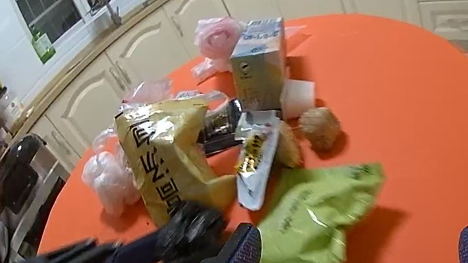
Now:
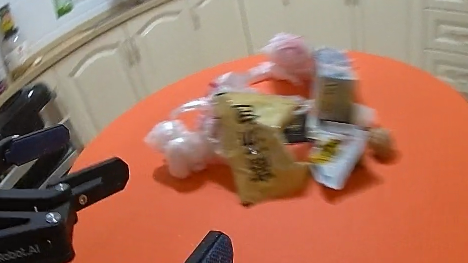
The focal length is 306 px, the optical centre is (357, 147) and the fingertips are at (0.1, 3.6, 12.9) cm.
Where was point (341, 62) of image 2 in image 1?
[264, 34]
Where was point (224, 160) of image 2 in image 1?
[139, 192]
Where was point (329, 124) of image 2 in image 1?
[255, 116]
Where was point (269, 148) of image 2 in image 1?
[170, 170]
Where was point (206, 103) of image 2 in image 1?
[113, 129]
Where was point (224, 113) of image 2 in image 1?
[124, 137]
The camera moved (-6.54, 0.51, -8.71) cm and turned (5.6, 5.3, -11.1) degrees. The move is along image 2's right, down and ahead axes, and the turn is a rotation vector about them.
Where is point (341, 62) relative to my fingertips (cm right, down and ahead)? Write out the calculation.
Match in image 1: (264, 34)
Lens distortion: large, but it mostly cancels out here
Without the rotation = (264, 34) rotated by (-5.6, -5.3, 11.1) degrees = (257, 46)
Parallax in x = 257 - 341 = -84 px
Pixels from centre = 257 - 357 = -100 px
Depth = (focal length · move right - pixels from centre · move ahead) / parallax = (306 · (-6.54) - (-100) · (-8.71)) / (-84) = (-2001.24 - 871) / (-84) = -2872.24 / (-84) = 34.2 cm
Right of the camera ≈ -1.7 cm
Down from the camera ≈ -9.8 cm
Offset = (right, down, depth) - fingertips = (-1.7, -9.8, 34.2) - (0.1, 3.6, 12.9) = (-1.8, -13.4, 21.3) cm
Between the fingers? no
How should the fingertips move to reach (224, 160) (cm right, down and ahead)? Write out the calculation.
Match in image 1: (139, 192)
Lens distortion: too large to triangulate
Estimated depth ≈ 28.4 cm
Right of the camera ≈ -13.2 cm
Down from the camera ≈ 1.3 cm
Offset = (right, down, depth) - fingertips = (-13.2, 1.3, 28.4) - (0.1, 3.6, 12.9) = (-13.3, -2.3, 15.5) cm
Between the fingers? no
